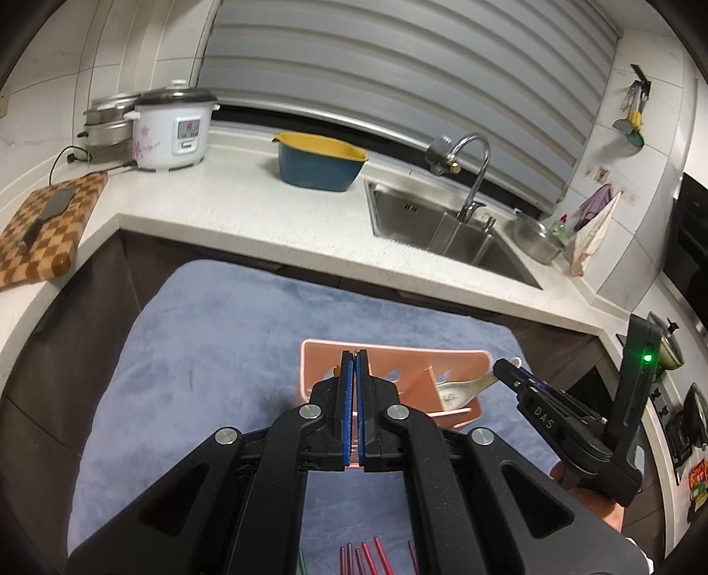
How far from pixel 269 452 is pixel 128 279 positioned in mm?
685

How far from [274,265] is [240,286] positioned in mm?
84

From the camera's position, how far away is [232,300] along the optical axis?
39.8 centimetres

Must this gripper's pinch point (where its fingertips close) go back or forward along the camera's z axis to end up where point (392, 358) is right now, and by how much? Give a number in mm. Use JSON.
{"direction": "forward", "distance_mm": 103}

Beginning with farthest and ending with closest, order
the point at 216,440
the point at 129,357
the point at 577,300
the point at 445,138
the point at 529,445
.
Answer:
the point at 577,300
the point at 445,138
the point at 529,445
the point at 129,357
the point at 216,440

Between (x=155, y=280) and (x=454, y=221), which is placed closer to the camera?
(x=155, y=280)

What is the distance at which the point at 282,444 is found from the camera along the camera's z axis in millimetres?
64

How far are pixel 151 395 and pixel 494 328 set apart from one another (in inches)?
24.83

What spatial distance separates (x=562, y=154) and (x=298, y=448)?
4.699 feet

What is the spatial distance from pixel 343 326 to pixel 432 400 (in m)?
0.22

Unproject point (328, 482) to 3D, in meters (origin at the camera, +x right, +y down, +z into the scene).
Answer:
(-0.028, 0.208, 0.236)

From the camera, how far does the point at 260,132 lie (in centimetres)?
86.2

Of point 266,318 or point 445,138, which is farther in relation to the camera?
point 445,138

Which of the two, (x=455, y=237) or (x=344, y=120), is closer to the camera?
(x=344, y=120)

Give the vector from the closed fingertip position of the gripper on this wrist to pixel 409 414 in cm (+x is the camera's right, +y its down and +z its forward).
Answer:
(1.8, 0.5, -5.2)

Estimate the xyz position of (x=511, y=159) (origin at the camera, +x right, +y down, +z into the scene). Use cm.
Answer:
(66.7, -54.2, 92.6)

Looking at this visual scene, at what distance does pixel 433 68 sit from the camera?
2.327 ft

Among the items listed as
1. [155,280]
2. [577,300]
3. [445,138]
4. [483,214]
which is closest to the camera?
[155,280]

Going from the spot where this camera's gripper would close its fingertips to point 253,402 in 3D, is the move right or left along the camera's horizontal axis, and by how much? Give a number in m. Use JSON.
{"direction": "left", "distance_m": 0.119}

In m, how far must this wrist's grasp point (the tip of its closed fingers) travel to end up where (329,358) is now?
0.09

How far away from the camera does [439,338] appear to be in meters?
0.47

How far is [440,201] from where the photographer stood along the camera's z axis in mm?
1006

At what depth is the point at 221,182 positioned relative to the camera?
58.9 cm

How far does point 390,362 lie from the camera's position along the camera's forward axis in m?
0.24

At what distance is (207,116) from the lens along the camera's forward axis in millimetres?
555

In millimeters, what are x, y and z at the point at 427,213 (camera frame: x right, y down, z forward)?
(268, -271, 958)

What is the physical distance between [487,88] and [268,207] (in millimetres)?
927
